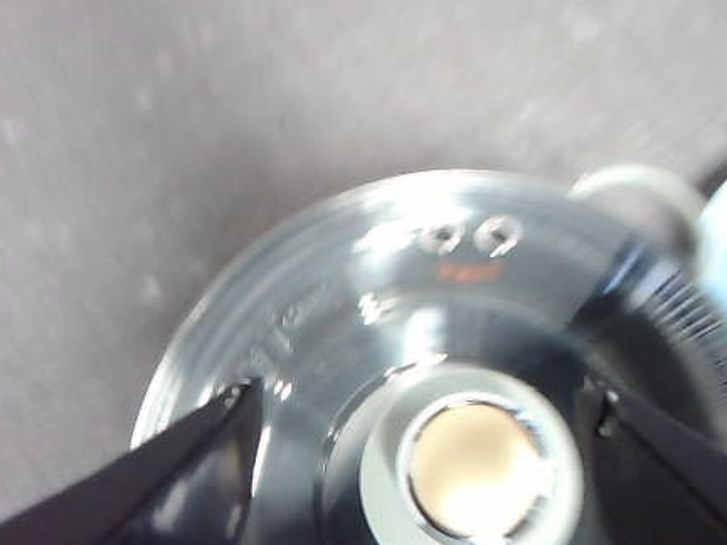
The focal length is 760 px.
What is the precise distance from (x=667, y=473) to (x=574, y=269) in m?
0.24

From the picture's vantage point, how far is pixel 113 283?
0.47 m

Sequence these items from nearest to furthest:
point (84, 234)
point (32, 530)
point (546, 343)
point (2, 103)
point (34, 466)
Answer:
point (32, 530), point (546, 343), point (34, 466), point (84, 234), point (2, 103)

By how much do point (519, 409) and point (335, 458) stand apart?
0.488 ft

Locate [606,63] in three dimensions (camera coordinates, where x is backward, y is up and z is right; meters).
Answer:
(-0.489, 0.138, 0.160)

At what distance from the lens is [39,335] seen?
463 mm

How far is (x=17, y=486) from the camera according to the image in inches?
17.13

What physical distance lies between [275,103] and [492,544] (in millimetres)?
341

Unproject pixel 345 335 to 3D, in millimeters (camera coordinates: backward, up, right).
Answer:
(-347, -28, -8)

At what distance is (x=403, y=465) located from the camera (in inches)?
9.38

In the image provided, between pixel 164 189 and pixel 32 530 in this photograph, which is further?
pixel 164 189

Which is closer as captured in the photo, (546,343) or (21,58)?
(546,343)

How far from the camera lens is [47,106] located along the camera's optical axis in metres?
0.52

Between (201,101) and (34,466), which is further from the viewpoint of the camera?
(201,101)

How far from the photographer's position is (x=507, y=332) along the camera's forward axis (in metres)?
0.35

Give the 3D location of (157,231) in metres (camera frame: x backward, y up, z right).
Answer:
(-0.475, 0.025, -0.125)

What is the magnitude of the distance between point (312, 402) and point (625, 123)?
0.894ft

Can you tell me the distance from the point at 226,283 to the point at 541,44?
296 mm

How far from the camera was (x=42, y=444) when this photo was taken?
0.44 meters

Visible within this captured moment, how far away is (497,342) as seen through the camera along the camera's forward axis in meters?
0.36

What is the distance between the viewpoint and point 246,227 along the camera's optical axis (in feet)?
1.54

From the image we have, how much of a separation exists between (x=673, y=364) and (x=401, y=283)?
0.12 meters

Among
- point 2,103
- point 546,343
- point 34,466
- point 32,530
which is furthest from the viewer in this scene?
point 2,103
